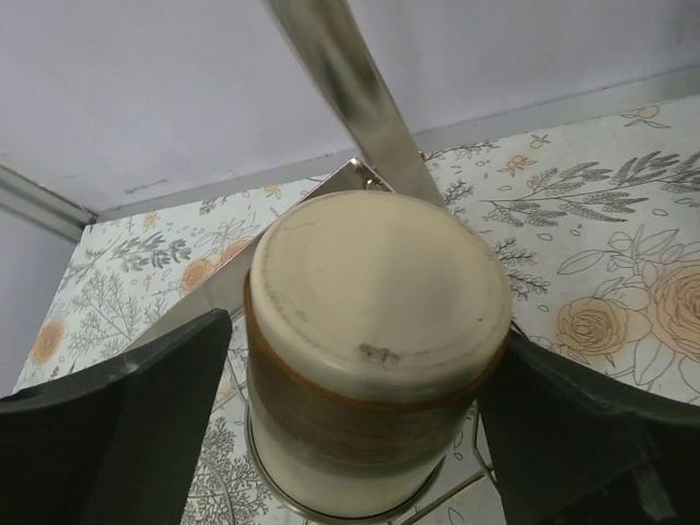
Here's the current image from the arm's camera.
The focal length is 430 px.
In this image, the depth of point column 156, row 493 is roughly 9.8 centimeters.
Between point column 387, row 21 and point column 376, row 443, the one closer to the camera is point column 376, row 443.
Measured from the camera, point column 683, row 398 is 15.6 centimeters away.
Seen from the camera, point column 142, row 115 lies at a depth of 31.6 centimeters.
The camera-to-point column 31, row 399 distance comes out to 7.3 centimeters.
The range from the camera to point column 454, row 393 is 9.2 centimeters.
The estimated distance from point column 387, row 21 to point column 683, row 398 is 22.0 centimeters.
